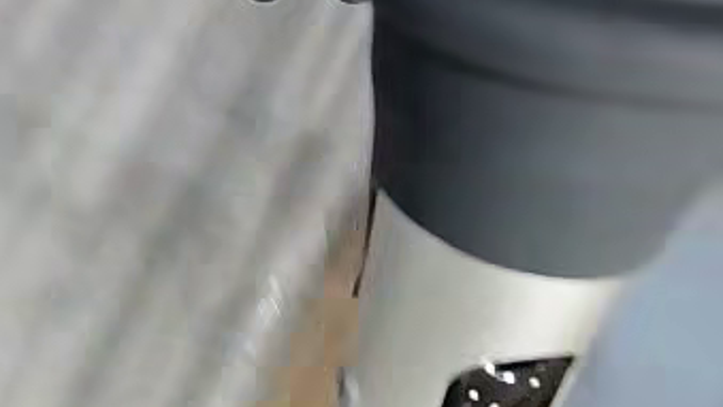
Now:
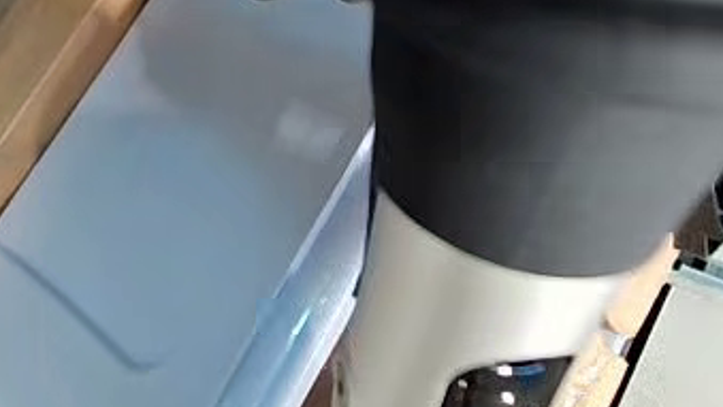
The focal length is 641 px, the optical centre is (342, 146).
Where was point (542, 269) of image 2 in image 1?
on the gripper
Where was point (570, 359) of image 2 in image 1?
on the gripper
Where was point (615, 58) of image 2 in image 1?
on the gripper
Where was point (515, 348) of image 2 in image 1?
on the gripper
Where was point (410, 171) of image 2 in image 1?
on the gripper
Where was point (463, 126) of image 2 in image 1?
on the gripper
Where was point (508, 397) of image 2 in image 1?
on the gripper
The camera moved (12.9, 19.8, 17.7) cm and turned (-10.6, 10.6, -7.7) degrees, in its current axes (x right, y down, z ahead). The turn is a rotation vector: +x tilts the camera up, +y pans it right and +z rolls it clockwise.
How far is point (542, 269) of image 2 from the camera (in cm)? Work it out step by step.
In image 1: it moves with the camera, so can't triangulate
Estimated depth ~ 8.1 cm
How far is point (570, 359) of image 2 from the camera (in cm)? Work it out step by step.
In image 1: it moves with the camera, so can't triangulate
Estimated depth ~ 9.8 cm
